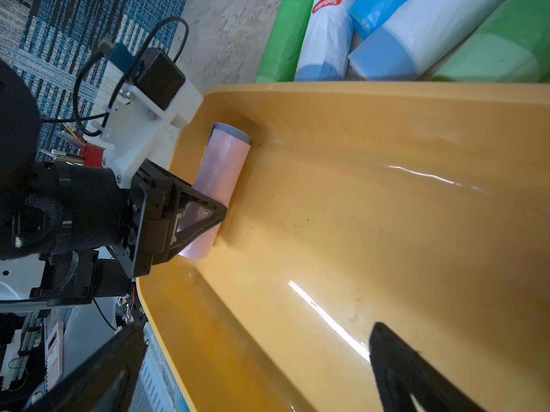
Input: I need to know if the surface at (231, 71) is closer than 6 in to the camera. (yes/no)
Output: No
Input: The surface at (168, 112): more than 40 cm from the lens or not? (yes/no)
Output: No
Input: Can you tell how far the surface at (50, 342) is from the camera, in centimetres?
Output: 65.9 cm
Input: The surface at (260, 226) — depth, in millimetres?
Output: 265 mm
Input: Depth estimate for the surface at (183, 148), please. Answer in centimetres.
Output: 28.6 cm
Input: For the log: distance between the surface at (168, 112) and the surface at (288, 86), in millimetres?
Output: 94 mm
